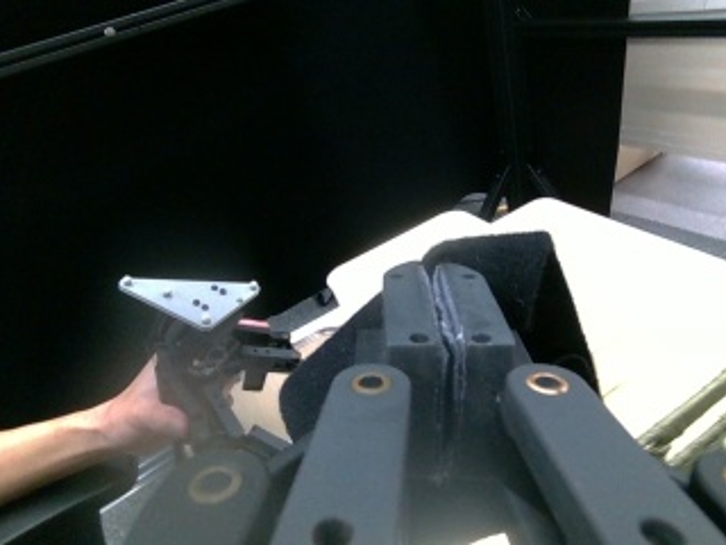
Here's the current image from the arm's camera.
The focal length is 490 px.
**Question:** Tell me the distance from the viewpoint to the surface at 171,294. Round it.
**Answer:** approximately 36 cm

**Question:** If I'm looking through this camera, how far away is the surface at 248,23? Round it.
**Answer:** approximately 114 cm

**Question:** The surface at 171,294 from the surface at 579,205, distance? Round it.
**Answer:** approximately 145 cm

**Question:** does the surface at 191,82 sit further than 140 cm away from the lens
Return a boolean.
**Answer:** false

